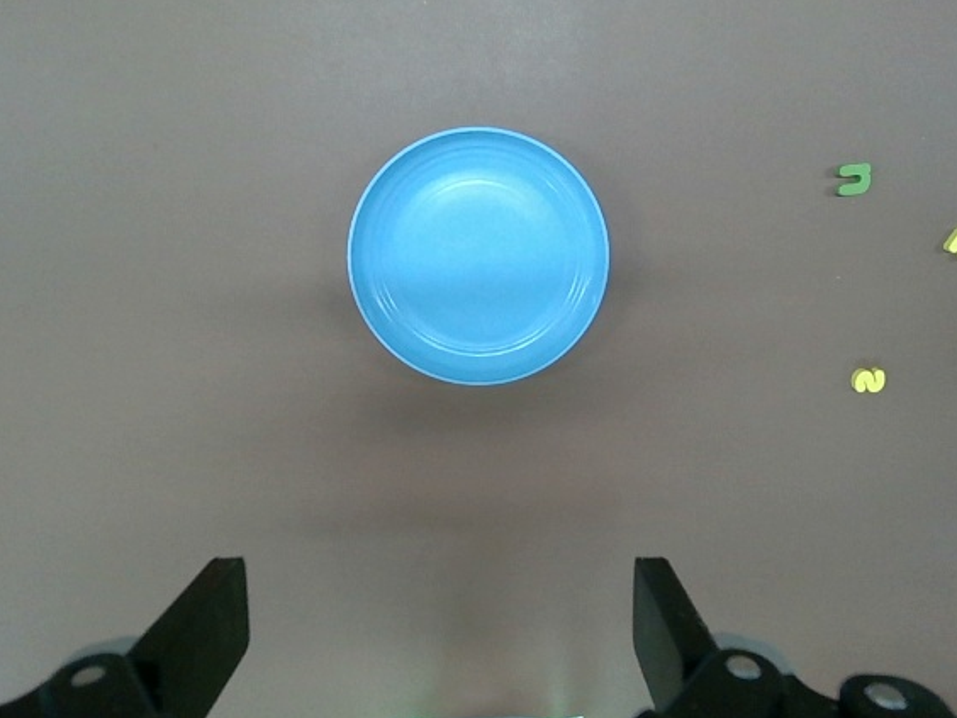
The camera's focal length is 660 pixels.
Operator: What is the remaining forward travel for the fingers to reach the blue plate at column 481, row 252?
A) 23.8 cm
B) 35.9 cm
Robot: B
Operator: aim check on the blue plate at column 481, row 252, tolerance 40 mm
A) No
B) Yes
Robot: A
